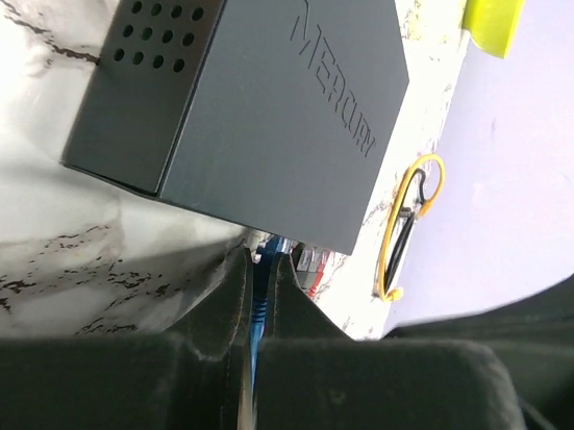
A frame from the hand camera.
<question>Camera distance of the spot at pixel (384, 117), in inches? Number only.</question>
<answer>7.5</answer>
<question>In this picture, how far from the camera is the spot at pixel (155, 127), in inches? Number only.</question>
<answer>2.8</answer>
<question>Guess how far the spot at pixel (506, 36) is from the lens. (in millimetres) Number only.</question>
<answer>472</answer>
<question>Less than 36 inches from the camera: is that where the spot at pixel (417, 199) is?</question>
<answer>yes</answer>
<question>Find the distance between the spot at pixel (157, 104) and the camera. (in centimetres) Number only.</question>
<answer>7.1</answer>
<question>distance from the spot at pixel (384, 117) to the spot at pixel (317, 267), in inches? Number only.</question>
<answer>3.0</answer>
